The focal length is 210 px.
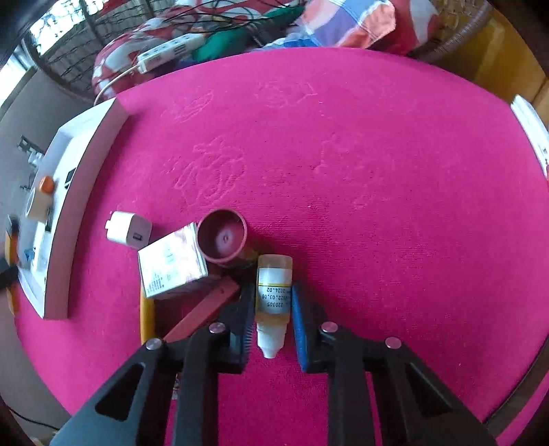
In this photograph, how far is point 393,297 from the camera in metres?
0.120

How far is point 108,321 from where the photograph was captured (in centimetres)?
14.5

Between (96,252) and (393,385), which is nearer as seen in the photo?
(393,385)

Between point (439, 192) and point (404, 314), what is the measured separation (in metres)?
0.100

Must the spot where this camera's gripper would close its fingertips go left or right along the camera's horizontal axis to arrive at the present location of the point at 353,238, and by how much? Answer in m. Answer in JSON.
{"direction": "right", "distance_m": 0.053}

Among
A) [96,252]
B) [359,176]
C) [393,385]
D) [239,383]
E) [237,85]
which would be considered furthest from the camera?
[237,85]

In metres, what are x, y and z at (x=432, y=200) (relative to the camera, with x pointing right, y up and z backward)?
(0.125, 0.025, -0.130)

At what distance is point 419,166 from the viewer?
139mm

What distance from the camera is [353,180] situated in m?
0.144

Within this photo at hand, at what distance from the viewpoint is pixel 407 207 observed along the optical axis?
5.22 inches

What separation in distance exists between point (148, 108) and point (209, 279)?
0.255 m

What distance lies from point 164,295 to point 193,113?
0.608 ft

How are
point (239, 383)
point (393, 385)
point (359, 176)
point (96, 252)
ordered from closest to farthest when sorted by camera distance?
point (393, 385) → point (239, 383) → point (359, 176) → point (96, 252)

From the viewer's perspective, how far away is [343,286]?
0.418 feet

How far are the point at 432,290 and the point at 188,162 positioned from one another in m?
0.223

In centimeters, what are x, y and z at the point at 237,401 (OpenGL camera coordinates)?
(-2.5, -12.3, -11.5)

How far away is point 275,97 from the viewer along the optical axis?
178 millimetres

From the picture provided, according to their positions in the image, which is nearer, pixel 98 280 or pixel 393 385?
pixel 393 385

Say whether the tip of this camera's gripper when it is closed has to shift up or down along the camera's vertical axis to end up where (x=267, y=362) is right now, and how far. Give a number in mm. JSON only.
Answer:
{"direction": "down", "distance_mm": 50}

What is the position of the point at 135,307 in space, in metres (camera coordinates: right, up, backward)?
(-0.118, -0.065, -0.145)

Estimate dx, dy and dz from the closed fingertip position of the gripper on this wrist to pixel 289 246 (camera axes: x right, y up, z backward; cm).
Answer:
(1.0, 2.7, -1.0)

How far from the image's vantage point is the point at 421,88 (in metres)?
0.159

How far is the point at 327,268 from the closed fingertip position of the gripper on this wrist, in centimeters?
3.6

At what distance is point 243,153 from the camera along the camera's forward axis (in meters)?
0.164

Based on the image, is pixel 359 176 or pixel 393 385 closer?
pixel 393 385

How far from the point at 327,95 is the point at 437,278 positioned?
186mm

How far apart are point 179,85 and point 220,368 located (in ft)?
1.020
